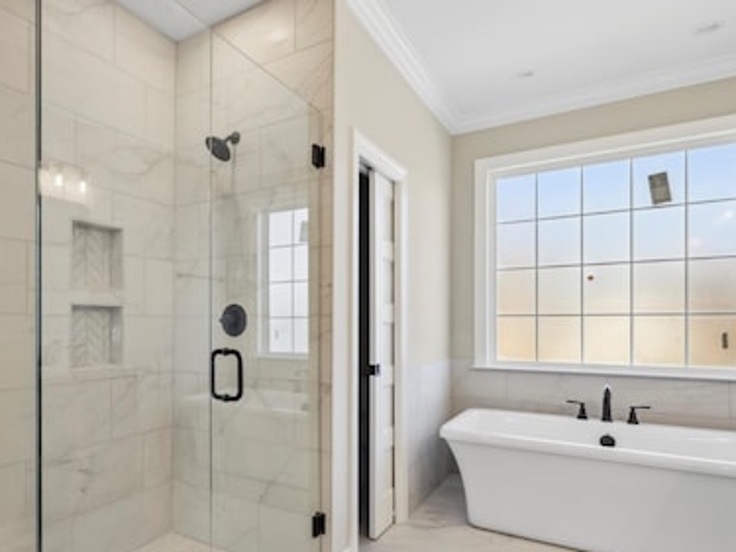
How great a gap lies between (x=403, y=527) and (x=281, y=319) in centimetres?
158

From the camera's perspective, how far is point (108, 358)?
6.24ft

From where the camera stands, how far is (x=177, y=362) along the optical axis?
208 cm

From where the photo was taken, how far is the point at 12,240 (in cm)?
146

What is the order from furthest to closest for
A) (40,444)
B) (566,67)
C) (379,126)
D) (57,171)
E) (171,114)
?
(566,67) > (379,126) > (171,114) > (57,171) > (40,444)

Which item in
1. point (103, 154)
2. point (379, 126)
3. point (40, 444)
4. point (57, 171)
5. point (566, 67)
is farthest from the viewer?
point (566, 67)

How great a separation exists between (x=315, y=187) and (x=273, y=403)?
39.0 inches

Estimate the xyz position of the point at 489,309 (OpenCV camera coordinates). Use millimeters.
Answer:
(860, 271, 4040)

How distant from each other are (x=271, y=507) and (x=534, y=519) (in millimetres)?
1547

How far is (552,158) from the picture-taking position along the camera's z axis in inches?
156

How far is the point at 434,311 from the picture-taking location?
3.72 m

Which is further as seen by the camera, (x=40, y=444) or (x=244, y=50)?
(x=244, y=50)

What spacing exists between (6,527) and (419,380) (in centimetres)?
245

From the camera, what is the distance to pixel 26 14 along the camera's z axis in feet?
5.10

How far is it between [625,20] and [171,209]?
254 centimetres

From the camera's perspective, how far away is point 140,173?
6.86ft

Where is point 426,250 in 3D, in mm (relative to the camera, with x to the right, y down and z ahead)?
(356, -153, 3590)

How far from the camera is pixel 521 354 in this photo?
13.2ft

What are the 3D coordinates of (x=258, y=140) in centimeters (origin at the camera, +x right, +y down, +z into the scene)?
(-50, -59, 225)

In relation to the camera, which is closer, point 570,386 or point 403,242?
point 403,242

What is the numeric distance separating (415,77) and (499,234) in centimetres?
137

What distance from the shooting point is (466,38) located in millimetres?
3107

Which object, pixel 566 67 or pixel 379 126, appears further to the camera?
pixel 566 67
